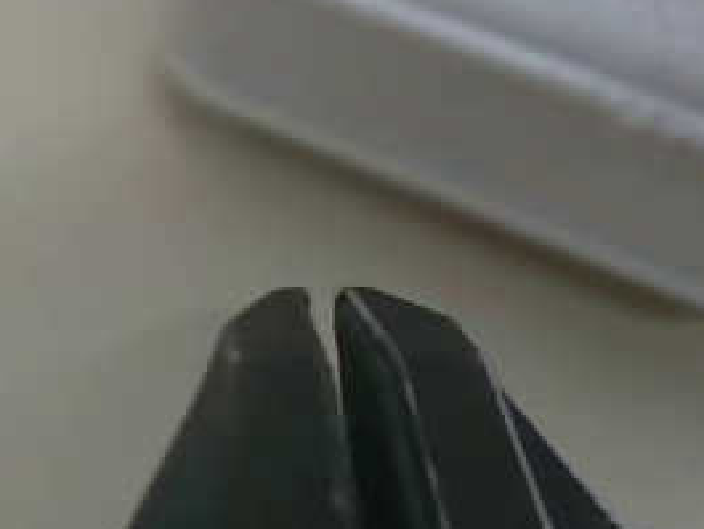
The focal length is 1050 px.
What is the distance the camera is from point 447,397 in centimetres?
7.3

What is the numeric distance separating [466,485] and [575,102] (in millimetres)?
49

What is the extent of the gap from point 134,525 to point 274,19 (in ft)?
0.203

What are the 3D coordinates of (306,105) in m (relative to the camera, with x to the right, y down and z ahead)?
(-0.005, -0.018, 0.117)

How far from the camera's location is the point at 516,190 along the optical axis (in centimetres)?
11.5

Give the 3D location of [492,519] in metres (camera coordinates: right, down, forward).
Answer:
(0.008, 0.015, 0.065)

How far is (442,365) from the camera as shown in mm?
76

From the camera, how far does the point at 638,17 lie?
102 millimetres

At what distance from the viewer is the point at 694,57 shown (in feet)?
0.331

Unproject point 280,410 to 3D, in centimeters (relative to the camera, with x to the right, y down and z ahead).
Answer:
(-0.5, 1.0, 6.9)

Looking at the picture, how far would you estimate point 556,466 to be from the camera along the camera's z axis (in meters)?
0.071

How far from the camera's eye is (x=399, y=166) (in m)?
0.119

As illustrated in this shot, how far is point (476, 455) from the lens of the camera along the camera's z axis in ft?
0.226

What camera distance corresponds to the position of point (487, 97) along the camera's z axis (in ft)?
0.349
